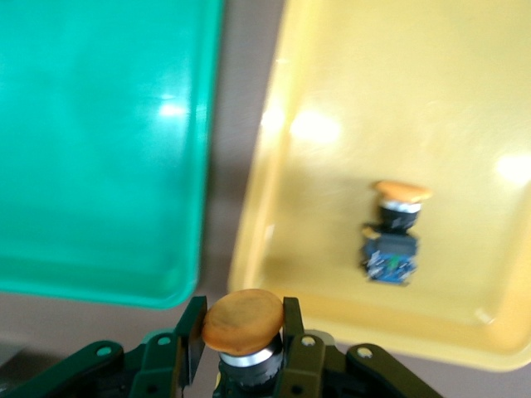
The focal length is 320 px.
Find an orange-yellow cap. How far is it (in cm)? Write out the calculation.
Pixel: (244, 321)
Edges: (204, 322), (283, 322)
Apparent span = 283 - 204 = 79 px
Physical span ~ 3.5 cm
Distance from the camera = focal length * physical span / apparent span = 320 * 3.5 / 79 = 14.2 cm
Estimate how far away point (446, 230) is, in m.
0.275
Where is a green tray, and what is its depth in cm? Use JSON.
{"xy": [108, 80], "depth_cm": 25.2}
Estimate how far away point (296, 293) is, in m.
0.281
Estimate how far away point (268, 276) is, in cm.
27.9
